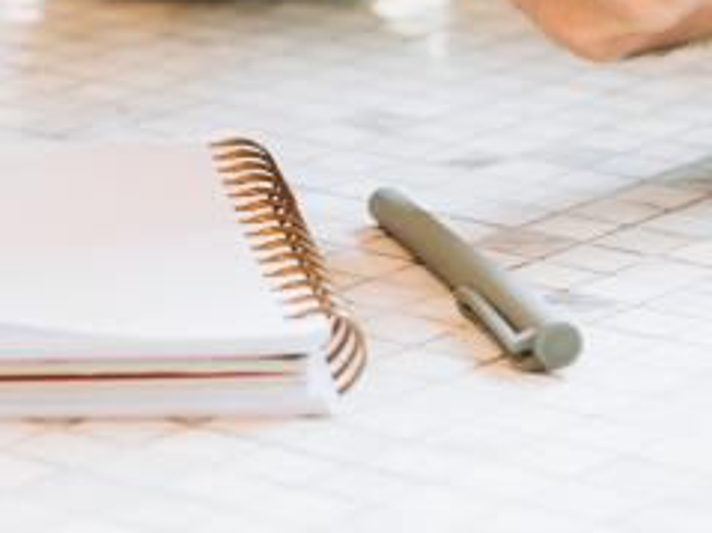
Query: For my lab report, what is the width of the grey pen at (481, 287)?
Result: ~0.5 inches
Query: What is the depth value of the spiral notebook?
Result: ~38.5 inches
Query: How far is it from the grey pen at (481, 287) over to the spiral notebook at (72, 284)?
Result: ~4.0 inches
